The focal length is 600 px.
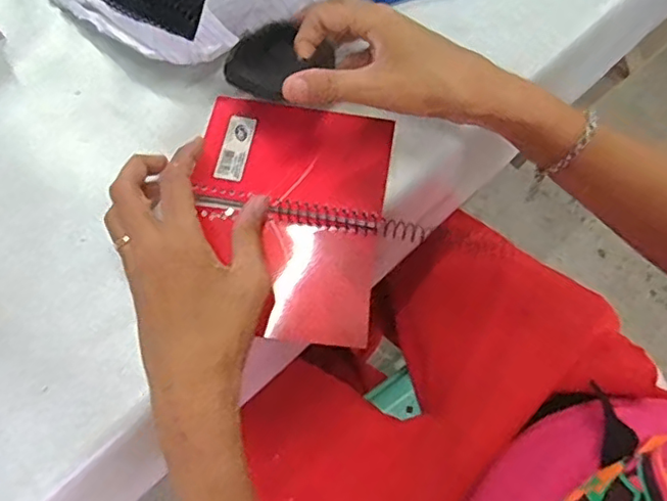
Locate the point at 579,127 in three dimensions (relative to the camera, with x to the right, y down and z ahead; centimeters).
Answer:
(14.6, -7.5, 35.3)

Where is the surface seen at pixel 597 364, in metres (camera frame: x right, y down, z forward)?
(0.211, 0.088, 0.501)

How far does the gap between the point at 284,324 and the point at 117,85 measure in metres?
0.220

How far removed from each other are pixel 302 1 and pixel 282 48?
64 mm

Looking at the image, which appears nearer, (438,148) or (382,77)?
(382,77)

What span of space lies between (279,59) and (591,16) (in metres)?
0.248

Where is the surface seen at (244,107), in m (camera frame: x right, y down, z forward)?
(-0.064, -0.103, 0.418)

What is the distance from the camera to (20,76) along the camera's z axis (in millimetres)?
428

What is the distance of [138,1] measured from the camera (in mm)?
411

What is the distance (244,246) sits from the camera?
0.362 m

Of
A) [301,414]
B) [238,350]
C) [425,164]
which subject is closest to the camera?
[238,350]

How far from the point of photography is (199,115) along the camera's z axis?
420mm

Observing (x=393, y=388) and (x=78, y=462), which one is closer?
(x=78, y=462)

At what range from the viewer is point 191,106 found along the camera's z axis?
42.3 centimetres

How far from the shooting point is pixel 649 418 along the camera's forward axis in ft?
1.518

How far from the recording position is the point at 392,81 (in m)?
0.344

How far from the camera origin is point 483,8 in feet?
1.490

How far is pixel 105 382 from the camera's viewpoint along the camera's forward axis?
1.199 ft

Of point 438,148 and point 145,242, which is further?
point 438,148

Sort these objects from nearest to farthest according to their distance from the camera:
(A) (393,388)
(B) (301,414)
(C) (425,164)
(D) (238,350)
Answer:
(D) (238,350)
(C) (425,164)
(B) (301,414)
(A) (393,388)

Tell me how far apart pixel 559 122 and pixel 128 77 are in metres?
0.305

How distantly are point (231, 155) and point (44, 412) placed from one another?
0.627ft

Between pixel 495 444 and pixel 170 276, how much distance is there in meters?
0.293
